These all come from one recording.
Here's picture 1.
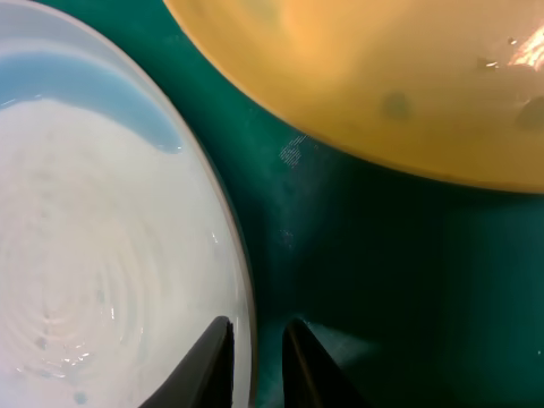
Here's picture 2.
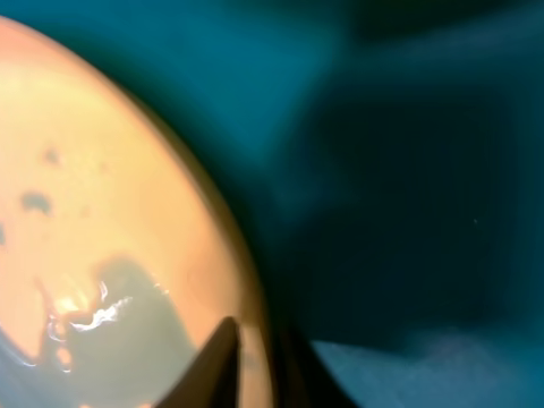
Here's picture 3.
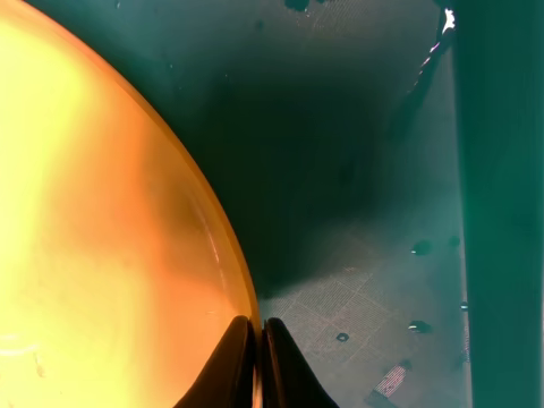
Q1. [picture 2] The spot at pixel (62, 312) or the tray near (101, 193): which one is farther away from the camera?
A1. spot at pixel (62, 312)

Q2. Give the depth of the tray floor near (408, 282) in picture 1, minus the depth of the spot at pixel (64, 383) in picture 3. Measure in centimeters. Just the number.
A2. -2

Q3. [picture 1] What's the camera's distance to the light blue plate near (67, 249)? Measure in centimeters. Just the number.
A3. 13

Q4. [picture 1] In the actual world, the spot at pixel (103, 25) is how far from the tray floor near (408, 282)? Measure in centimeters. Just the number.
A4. 12

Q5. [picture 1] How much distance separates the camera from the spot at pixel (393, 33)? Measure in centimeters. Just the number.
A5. 8

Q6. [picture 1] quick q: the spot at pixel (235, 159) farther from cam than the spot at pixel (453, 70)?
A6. yes

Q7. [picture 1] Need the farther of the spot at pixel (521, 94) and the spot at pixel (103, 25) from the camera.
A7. spot at pixel (103, 25)

